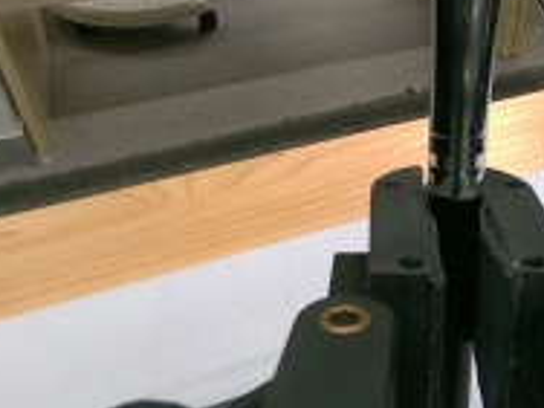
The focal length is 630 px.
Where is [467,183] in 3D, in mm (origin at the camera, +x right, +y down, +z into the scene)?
(29, -3, 90)

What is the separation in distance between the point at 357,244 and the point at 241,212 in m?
0.08

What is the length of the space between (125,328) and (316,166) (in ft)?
0.51

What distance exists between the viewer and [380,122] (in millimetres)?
1446

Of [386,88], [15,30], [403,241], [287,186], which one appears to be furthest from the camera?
[386,88]

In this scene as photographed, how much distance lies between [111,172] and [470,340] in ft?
4.46

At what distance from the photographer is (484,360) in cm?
8.7

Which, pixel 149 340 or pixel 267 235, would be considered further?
pixel 267 235

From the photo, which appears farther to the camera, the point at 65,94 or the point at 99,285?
the point at 65,94

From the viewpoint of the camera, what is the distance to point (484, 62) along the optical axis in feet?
0.27

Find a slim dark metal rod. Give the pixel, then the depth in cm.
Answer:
(470, 41), 8.1 cm

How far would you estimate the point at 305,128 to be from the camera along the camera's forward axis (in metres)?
1.45

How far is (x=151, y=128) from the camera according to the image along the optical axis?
150.4 centimetres

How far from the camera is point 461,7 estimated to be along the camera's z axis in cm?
7.9

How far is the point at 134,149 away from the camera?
1456mm

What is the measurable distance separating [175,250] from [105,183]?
3.509 ft

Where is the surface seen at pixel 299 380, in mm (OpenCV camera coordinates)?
(3, 17, 63)

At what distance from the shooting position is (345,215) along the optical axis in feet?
1.17
